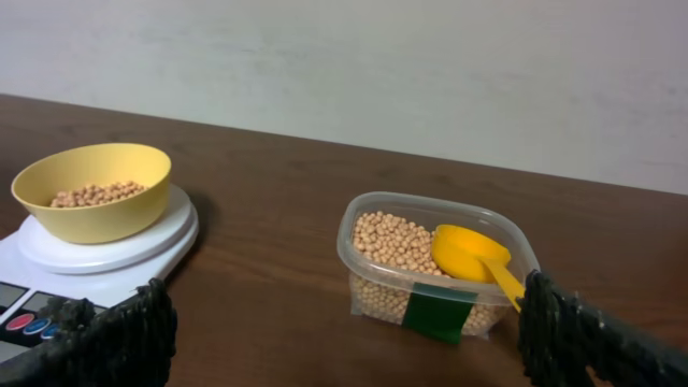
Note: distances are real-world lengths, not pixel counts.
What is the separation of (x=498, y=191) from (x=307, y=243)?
0.320 metres

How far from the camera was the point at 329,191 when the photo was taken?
0.479 m

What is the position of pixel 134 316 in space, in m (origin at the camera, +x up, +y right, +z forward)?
(-0.030, -0.049, 0.082)

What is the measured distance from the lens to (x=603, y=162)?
0.592 metres

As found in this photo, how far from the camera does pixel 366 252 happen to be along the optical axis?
28.8 centimetres

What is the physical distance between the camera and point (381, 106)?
0.588 metres

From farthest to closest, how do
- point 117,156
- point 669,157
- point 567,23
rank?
point 669,157, point 567,23, point 117,156

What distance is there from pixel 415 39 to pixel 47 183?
1.610 feet

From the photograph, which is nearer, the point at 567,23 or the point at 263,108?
the point at 567,23

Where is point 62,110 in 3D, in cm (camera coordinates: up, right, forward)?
(15.6, -53.4, 66.4)

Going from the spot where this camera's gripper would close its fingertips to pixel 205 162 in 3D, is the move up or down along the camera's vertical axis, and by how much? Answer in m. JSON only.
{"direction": "up", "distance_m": 0.078}

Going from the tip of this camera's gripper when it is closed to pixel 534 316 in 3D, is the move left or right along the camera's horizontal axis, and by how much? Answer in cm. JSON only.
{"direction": "right", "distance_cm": 4.8}

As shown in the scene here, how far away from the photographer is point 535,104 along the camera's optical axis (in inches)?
21.94

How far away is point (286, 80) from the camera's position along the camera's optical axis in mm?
583

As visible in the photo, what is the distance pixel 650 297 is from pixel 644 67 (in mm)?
360

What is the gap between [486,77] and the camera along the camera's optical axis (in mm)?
546

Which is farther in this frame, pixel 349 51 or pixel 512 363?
pixel 349 51

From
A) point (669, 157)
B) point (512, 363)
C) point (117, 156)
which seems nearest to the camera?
point (512, 363)

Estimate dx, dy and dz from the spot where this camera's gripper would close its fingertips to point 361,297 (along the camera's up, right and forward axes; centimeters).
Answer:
(-5.2, 1.7, 19.1)

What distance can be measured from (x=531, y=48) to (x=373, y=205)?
0.387 metres

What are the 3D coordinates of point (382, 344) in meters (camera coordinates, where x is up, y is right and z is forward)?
(-0.124, 0.034, 0.281)

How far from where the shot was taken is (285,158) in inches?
21.91

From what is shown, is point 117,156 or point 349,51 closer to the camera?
point 117,156

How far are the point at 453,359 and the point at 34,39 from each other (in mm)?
810

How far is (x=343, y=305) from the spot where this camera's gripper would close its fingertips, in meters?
0.228

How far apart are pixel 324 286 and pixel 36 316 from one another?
0.221m

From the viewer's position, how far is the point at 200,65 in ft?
1.929
